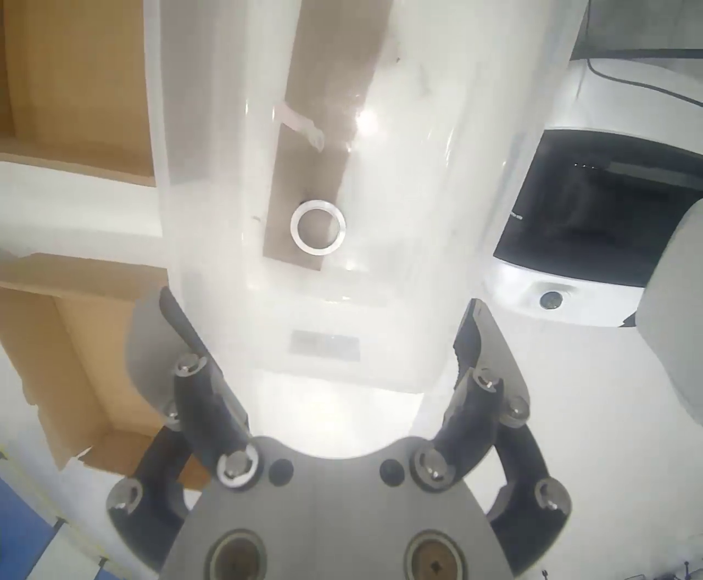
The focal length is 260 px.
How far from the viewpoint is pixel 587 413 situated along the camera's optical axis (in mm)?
1157

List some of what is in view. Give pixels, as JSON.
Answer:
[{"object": "metal ring", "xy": [318, 227]}, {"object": "clear tray", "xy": [199, 218]}]

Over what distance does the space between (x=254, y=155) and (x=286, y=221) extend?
0.061m

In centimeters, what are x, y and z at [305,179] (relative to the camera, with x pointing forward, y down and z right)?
(22.6, -9.5, -3.0)

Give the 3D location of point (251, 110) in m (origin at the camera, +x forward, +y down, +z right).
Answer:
(0.205, -0.144, -0.071)

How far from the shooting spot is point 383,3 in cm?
16.8

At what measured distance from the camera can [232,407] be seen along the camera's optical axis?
76mm

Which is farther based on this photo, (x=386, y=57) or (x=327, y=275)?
(x=327, y=275)

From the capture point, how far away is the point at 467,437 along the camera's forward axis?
68mm

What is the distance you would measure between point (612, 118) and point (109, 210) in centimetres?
82.2

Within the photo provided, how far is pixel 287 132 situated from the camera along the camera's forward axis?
210mm

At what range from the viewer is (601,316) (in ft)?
2.359

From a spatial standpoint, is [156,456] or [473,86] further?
[473,86]

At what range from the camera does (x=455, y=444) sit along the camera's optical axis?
6.6 cm

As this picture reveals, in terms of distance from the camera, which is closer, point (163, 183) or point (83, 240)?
point (163, 183)

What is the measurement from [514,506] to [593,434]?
5.978 feet

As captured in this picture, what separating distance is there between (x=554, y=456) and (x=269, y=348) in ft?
6.025

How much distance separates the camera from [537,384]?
1.114 metres
